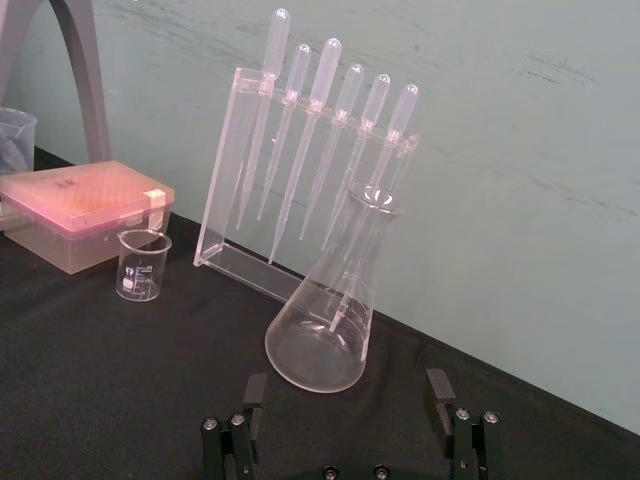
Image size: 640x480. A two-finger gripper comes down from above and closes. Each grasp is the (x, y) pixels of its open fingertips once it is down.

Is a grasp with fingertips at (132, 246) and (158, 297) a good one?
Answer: Yes

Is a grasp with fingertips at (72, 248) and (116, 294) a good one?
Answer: No

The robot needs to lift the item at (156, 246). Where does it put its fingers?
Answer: [[101, 266], [179, 273]]

